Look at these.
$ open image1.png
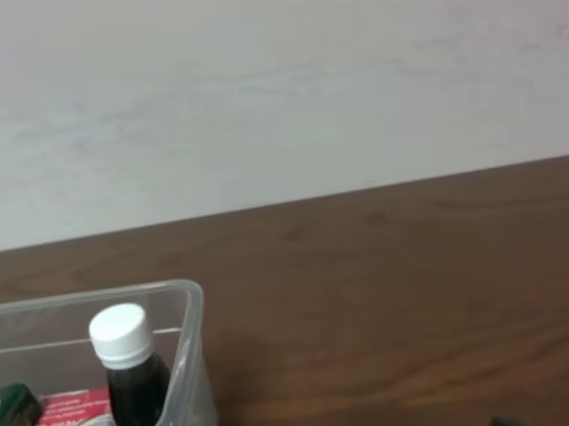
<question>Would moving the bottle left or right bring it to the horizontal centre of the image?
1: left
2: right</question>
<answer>2</answer>
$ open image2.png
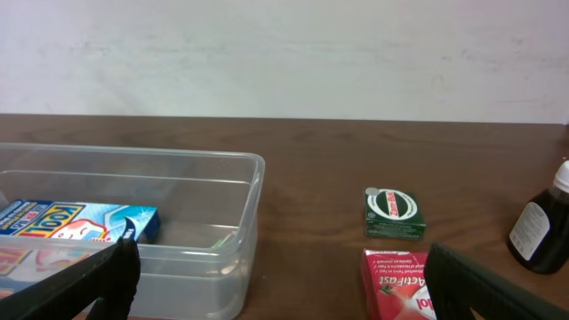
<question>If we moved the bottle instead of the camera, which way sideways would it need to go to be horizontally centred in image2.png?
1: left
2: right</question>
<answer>1</answer>
